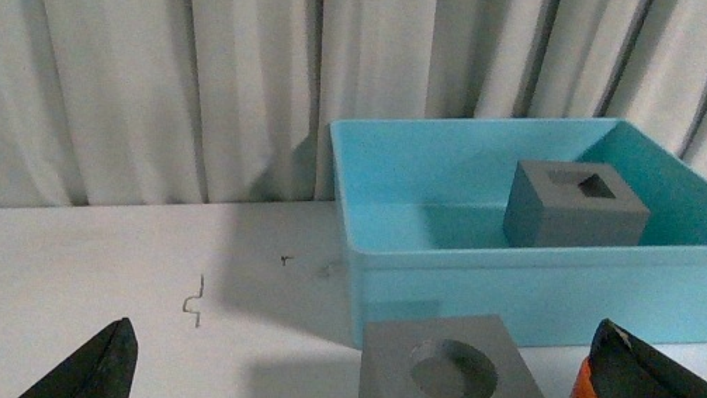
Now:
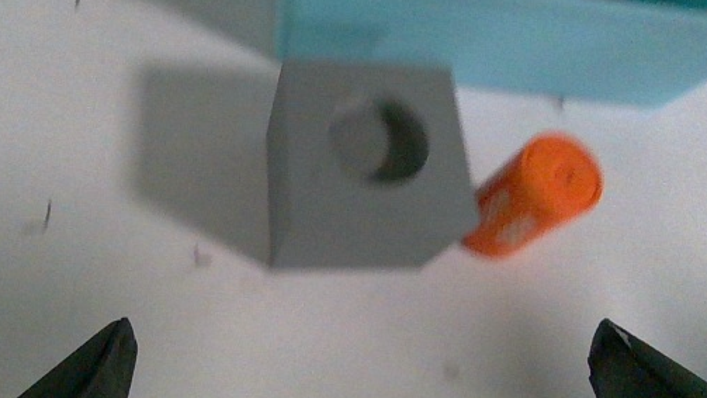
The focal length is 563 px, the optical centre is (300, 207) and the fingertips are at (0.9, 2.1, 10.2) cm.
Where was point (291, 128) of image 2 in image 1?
[379, 369]
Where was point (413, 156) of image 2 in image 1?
[487, 383]
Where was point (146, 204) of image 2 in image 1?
out of view
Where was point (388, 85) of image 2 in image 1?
[450, 330]
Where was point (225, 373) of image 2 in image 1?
out of view
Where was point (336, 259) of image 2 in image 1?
out of view
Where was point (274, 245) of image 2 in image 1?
out of view
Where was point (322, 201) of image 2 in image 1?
out of view
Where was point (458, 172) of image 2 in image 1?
[528, 386]
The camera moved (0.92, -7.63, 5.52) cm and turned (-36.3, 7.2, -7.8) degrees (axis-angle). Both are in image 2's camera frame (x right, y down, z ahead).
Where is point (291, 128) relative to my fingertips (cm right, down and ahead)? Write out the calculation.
Same point in image 1: (379, 369)
Lens distortion: small
Without the rotation = (379, 369) rotated by (36.3, -7.2, 7.8) degrees = (309, 5)
Shift in y = 5 - 128 = -123 px
Pixels from centre = 5 - 207 = -202 px
Depth = (focal length * move down - pixels from centre * move ahead) / shift = (563 * (-7.63) - (-202) * 5.52) / (-123) = (-4295.69 - (-1115.04)) / (-123) = -3180.65 / (-123) = 25.9 cm
Right of the camera = (x - centre x) * depth / focal length = (291 - 300) * 25.9 / 563 = -0.4 cm
Down from the camera = (y - centre y) * depth / focal length = (128 - 207) * 25.9 / 563 = -3.6 cm
Offset = (right, down, depth) - fingertips = (-0.4, -3.6, 25.9) - (0.9, 2.1, 10.2) = (-1.3, -5.7, 15.7) cm
Would closing now pinch that exact spot? no
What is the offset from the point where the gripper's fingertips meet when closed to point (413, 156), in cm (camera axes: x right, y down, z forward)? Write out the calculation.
Same point in image 1: (487, 383)
Lens distortion: small
Without the rotation = (487, 383) rotated by (36.3, -7.2, 7.8) degrees = (409, 34)
Shift in y = 34 - 156 = -122 px
Pixels from centre = 34 - 207 = -173 px
Depth = (focal length * move down - pixels from centre * move ahead) / shift = (563 * (-7.63) - (-173) * 5.52) / (-122) = (-4295.69 - (-954.96)) / (-122) = -3340.73 / (-122) = 27.4 cm
Right of the camera = (x - centre x) * depth / focal length = (413 - 300) * 27.4 / 563 = 5.5 cm
Down from the camera = (y - centre y) * depth / focal length = (156 - 207) * 27.4 / 563 = -2.5 cm
Offset = (right, down, depth) - fingertips = (5.5, -2.5, 27.4) - (0.9, 2.1, 10.2) = (4.6, -4.6, 17.2) cm
Would closing now pinch that exact spot? no
